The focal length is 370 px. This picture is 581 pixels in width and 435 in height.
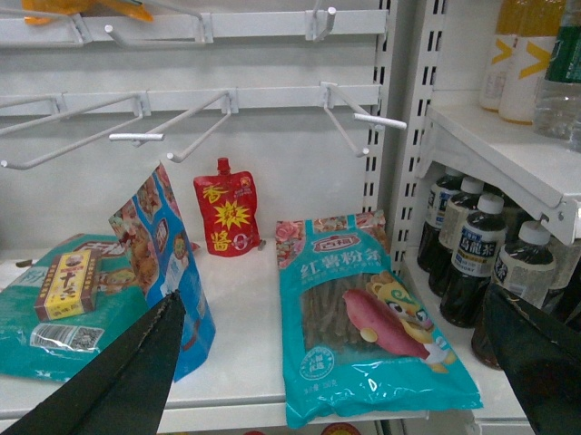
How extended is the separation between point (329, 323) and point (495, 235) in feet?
0.82

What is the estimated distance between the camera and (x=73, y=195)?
645 mm

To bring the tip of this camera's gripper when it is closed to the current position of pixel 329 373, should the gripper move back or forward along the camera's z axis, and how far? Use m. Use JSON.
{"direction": "forward", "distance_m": 0.293}

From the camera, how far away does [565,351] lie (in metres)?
0.07

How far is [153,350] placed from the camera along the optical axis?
0.08 m

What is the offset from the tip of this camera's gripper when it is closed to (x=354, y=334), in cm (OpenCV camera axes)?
(5.8, 10.5, 32.8)

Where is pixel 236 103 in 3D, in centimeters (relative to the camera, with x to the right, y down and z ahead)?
(-9.3, -18.6, 54.9)

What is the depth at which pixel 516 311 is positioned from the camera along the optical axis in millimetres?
87

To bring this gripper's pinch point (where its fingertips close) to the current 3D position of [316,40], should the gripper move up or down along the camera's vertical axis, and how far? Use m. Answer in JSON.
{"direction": "up", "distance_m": 0.284}

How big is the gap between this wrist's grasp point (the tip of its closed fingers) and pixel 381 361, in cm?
33.2

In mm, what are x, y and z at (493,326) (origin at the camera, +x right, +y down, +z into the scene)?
(52, 27, 97)

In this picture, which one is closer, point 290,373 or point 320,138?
point 290,373

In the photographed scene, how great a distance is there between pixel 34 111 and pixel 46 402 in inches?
25.38

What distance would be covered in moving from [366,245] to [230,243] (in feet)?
0.77

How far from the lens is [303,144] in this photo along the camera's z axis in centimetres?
62.0

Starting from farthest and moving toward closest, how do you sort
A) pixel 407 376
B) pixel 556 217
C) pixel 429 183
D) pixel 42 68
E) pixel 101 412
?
pixel 429 183 → pixel 42 68 → pixel 407 376 → pixel 556 217 → pixel 101 412

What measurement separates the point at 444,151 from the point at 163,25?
0.43 m

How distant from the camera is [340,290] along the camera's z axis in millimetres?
497

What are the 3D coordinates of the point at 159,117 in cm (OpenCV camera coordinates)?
(-21.9, -17.4, 57.6)

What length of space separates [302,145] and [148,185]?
0.31 meters

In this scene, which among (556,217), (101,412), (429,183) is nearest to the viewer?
(101,412)

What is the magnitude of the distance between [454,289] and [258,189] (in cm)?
36.3

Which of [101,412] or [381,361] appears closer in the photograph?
[101,412]

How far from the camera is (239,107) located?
1.819 feet

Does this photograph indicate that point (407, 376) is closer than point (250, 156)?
Yes

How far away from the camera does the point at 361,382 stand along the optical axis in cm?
38.2

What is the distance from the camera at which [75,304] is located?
436mm
